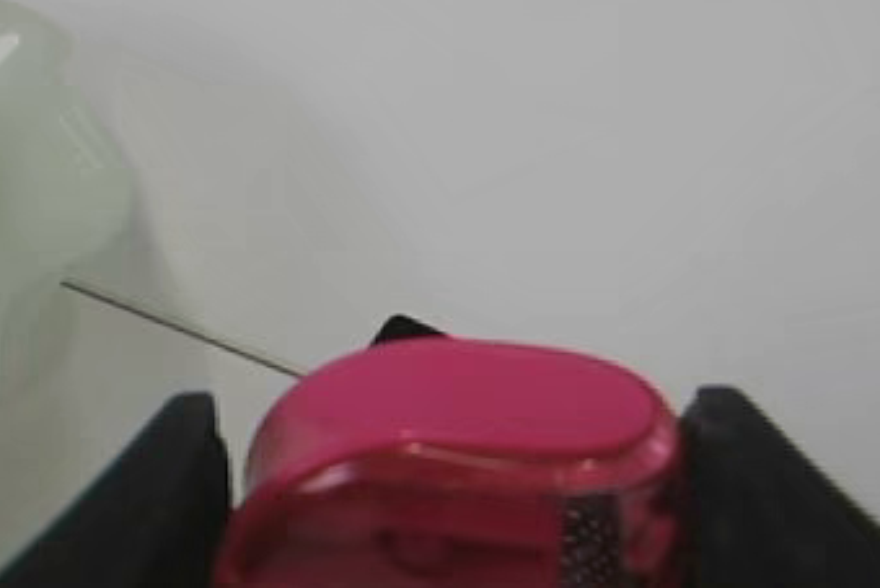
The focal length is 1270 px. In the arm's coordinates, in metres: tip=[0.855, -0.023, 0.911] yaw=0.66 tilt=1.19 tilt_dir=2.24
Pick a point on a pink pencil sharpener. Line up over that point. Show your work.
Pink pencil sharpener: at (451, 571)
Spot straight below the gripper: (446, 427)
Error right in the image: about 0.000 m
Error up in the image: about -0.019 m
Image right, in the arm's axes = (cos(yaw), sin(yaw)) = (cos(0.66), sin(0.66)) = (0.790, 0.613)
Image up, in the arm's axes = (-sin(yaw), cos(yaw)) = (-0.613, 0.790)
Move = error right * image right + error up * image up = 0.000 * (0.790, 0.613) + (-0.019) * (-0.613, 0.790) = (0.012, -0.015) m
Target = tip + move = (0.855, -0.023) + (0.012, -0.015) = (0.867, -0.038) m
Length of the move = sqrt(0.012^2 + (-0.015)^2) = 0.019 m
Lined up before moving (within 0.02 m)? 0.019 < 0.02, so yes
